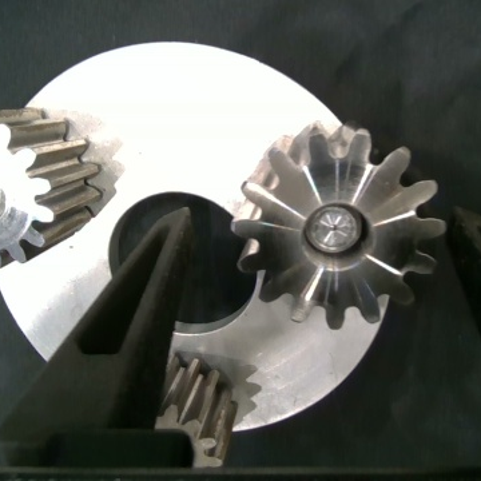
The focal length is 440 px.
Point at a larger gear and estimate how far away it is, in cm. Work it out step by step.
Location: (333, 242)
Edges: (317, 305), (364, 129)
Apparent size = sqrt((364 - 317)^2 + (305 - 129)^2) = 182 px
Actual size: about 4.5 cm
Depth = focal length * actual size / apparent size = 440 * 4.5 / 182 = 10.9 cm
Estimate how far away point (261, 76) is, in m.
0.122
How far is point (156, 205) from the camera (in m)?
0.144
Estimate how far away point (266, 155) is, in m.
0.117
